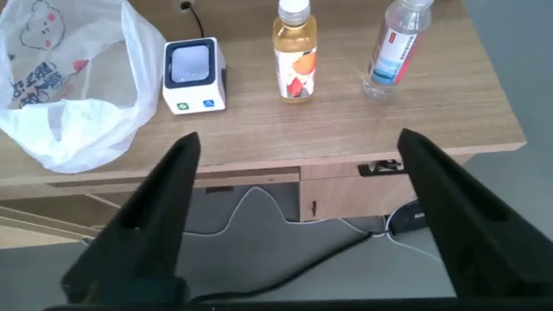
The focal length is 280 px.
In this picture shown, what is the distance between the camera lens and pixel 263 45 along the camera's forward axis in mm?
530

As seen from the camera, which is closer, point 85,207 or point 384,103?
point 384,103

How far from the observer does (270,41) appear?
1.749ft

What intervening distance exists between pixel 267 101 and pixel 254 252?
2.444 feet

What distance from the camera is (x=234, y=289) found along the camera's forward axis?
101.9 centimetres

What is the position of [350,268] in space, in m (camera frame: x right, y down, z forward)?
(0.278, 0.425, 1.029)

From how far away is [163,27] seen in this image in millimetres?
564

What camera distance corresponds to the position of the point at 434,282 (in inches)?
39.38

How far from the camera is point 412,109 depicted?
0.48 meters

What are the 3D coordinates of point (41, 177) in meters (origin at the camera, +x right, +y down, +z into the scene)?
(-0.359, 0.038, 0.426)

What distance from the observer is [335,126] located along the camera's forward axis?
1.515ft

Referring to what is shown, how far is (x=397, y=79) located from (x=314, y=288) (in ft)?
2.74

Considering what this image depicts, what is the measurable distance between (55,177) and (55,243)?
2.540 ft

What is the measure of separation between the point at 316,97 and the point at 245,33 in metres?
0.20

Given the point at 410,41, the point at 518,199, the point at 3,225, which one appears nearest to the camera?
the point at 410,41

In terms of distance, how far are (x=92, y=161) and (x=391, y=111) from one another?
49.2 cm

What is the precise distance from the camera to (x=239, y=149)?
447 millimetres

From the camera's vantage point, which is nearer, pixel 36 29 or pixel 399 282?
pixel 36 29

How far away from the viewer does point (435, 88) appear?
0.49 m

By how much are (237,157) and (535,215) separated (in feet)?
4.00

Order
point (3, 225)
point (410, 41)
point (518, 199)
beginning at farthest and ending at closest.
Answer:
point (518, 199)
point (3, 225)
point (410, 41)

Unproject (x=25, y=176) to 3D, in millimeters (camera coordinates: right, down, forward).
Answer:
(-385, 36, 428)

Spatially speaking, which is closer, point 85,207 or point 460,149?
point 460,149
